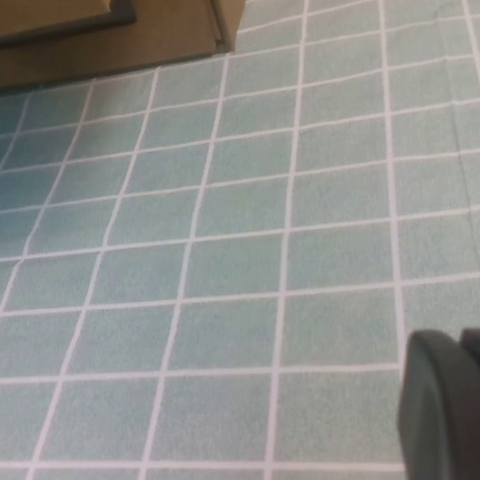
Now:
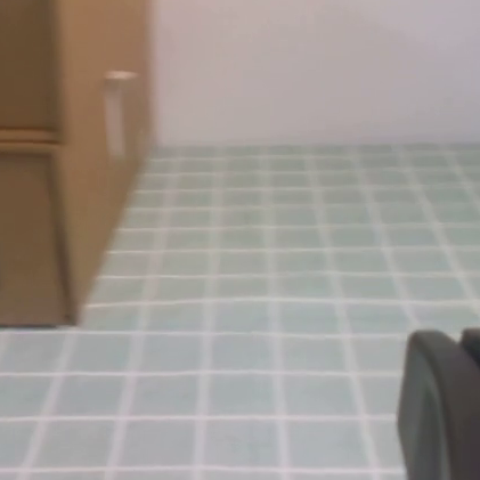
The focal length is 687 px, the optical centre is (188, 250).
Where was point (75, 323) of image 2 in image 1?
[230, 49]
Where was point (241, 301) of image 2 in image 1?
out of view
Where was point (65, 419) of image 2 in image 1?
[232, 137]
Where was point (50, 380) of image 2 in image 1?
[211, 106]
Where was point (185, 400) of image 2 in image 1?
[361, 99]
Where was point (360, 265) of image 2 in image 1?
out of view
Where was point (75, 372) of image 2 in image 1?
[236, 94]
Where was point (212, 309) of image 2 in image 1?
[384, 5]
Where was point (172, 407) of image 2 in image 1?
[347, 108]
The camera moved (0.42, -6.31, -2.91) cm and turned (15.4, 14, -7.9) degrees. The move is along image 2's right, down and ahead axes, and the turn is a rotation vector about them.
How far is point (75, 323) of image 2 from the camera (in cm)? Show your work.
In image 1: (230, 49)
Lens distortion: small
With the camera's turn undone = (230, 49) rotated by (-15.4, -14, 7.9) degrees = (76, 234)
Disparity in y = 234 - 323 = -89 px
Pixels from centre = 234 - 250 = -16 px
Depth = (focal length * move down - pixels from centre * move ahead) / disparity = (687 * (-6.31) - (-16) * (-2.91)) / (-89) = (-4334.97 - 46.56) / (-89) = -4381.53 / (-89) = 49.2 cm
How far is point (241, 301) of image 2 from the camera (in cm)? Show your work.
In image 1: out of view, so can't triangulate
Depth by eye: about 51.4 cm
